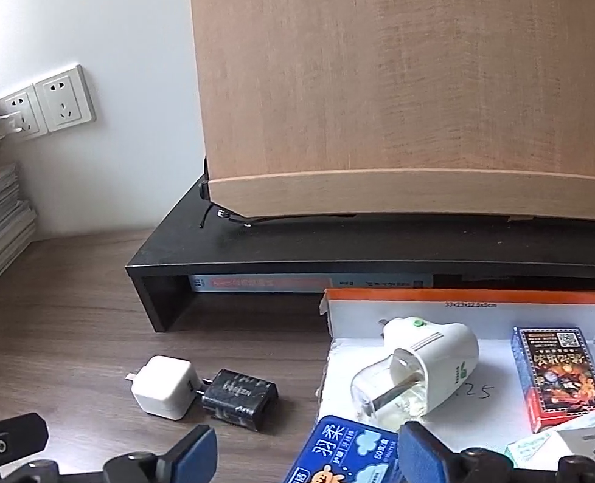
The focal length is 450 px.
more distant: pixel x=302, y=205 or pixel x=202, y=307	pixel x=202, y=307
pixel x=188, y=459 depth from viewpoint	3.8 inches
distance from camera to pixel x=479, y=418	10.5 inches
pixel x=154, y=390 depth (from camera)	12.0 inches
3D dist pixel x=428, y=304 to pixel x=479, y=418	3.6 inches
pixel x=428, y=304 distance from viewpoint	12.7 inches
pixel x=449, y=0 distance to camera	12.1 inches
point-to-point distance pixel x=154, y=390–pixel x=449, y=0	14.7 inches
